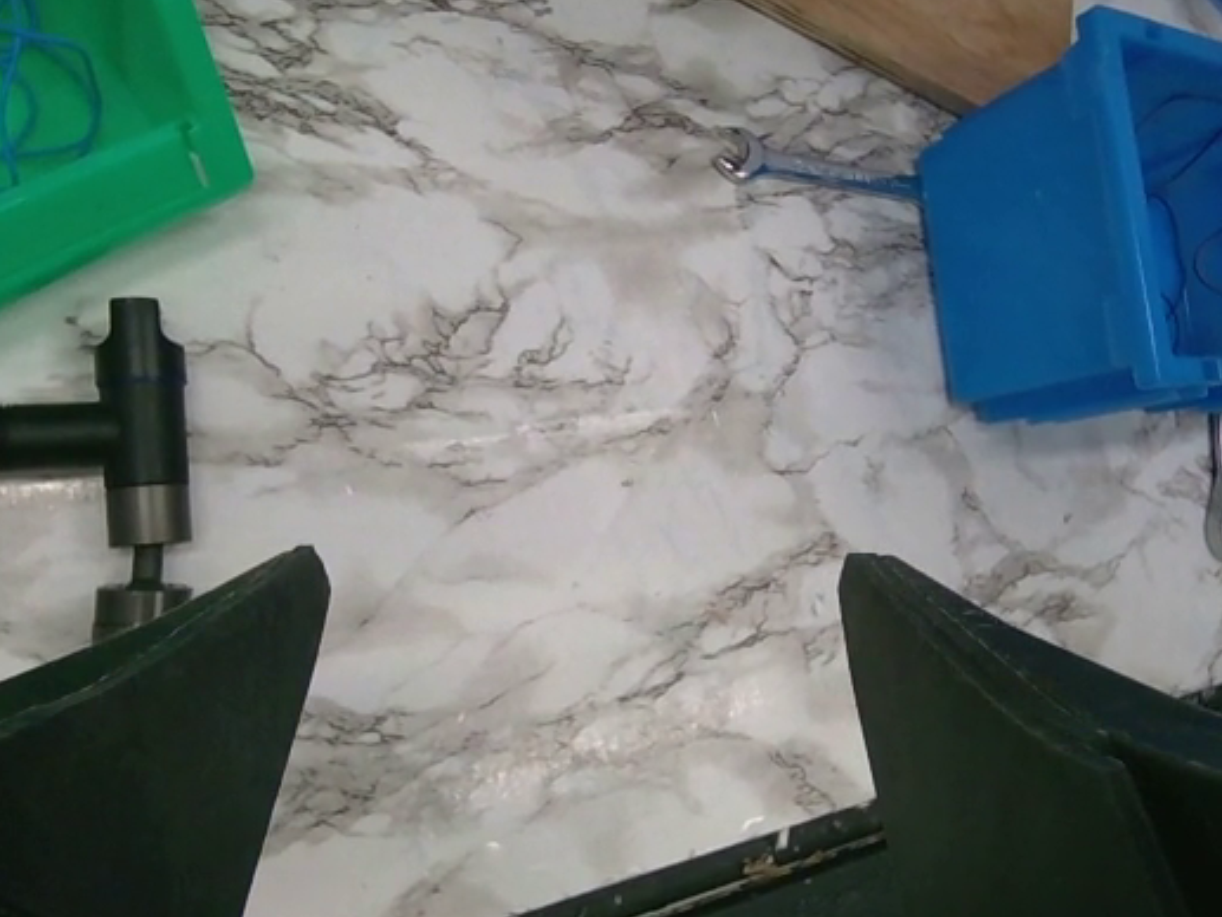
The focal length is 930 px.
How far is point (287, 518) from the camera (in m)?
0.31
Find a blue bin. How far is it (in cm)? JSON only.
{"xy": [1107, 277], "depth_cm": 36.6}
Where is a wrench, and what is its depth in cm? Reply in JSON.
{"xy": [745, 159], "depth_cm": 41.5}
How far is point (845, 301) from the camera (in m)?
0.43
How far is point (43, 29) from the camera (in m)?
0.29
